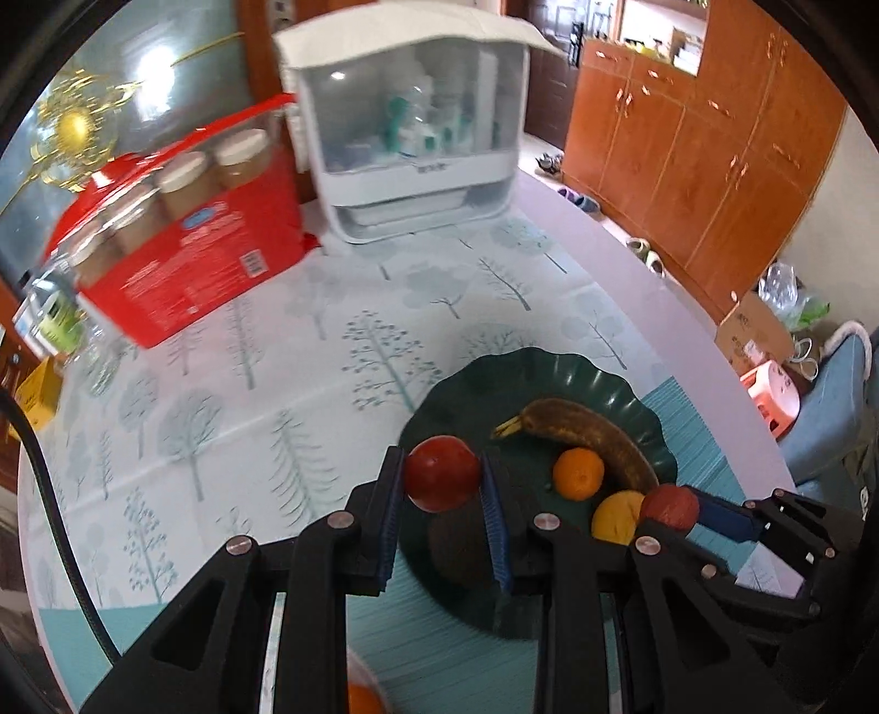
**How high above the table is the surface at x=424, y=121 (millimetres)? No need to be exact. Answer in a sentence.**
The surface at x=424, y=121 is 151 millimeters above the table.

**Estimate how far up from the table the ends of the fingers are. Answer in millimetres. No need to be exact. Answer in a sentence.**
The tool tip's height over the table is 141 millimeters.

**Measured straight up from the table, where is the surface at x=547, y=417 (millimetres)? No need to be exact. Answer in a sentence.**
Relative to the table, the height of the surface at x=547, y=417 is 34 millimeters.

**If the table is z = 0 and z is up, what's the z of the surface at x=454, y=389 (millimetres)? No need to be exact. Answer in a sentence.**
Relative to the table, the height of the surface at x=454, y=389 is 24 millimeters.

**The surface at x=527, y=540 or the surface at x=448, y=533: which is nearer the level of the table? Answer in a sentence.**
The one that's lower is the surface at x=448, y=533.

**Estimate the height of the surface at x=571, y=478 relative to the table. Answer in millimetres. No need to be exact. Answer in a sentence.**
Relative to the table, the height of the surface at x=571, y=478 is 37 millimeters.

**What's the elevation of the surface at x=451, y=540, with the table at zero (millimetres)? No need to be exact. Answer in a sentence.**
Relative to the table, the height of the surface at x=451, y=540 is 55 millimeters.

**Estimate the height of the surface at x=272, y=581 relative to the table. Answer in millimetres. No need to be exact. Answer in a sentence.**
The surface at x=272, y=581 is 188 millimeters above the table.

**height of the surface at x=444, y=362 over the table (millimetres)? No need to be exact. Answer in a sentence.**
Relative to the table, the height of the surface at x=444, y=362 is 0 millimeters.

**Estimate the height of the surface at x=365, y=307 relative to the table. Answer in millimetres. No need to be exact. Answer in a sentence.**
Measured up from the table, the surface at x=365, y=307 is at 0 millimeters.

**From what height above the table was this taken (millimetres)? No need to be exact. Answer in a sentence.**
The camera is 271 millimeters above the table.

